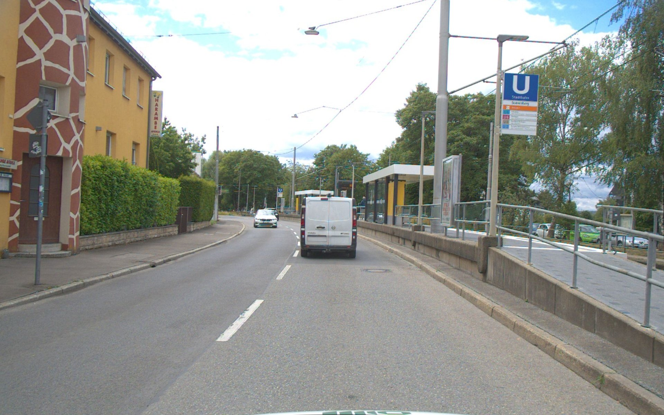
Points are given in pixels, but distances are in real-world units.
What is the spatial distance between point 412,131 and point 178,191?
39.2 m

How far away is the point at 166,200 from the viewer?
24724 millimetres

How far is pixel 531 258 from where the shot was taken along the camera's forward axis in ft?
30.5

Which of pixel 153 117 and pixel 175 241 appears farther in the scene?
pixel 153 117

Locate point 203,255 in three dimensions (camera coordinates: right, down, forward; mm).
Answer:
(-4531, 1641, 18936)

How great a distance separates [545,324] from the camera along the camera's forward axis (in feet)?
23.2

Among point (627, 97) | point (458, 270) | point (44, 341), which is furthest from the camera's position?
point (627, 97)

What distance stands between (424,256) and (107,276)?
9.45m

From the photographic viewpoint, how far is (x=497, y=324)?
25.5 ft

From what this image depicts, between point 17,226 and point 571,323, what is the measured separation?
1255 centimetres

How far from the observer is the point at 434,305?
9.20m

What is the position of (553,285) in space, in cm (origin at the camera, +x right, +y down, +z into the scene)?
(307, 111, 793)

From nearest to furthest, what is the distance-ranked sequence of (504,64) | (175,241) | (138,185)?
(504,64)
(138,185)
(175,241)

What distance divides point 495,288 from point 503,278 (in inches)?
10.2

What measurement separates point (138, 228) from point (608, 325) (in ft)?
62.0

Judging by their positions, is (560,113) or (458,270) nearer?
(458,270)

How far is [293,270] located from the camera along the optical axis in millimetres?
14210

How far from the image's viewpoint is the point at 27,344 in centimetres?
612

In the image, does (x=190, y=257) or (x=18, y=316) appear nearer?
(x=18, y=316)

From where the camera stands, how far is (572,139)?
39.6m

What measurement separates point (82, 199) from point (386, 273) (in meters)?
8.86

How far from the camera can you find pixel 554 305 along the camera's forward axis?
25.7ft

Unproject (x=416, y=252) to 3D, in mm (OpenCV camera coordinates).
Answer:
(2722, 1576, 19187)
